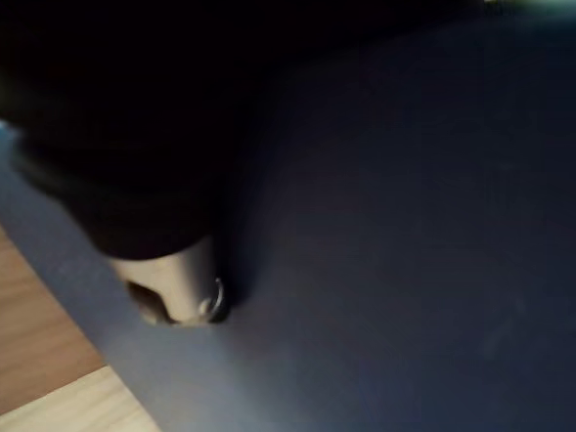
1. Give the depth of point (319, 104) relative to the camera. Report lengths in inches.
3.0in
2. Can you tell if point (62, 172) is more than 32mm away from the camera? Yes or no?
yes
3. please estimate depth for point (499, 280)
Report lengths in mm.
70mm
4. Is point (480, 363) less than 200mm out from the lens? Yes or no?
yes
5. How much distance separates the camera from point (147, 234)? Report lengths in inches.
3.4in
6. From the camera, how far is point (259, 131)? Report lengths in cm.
8.6cm
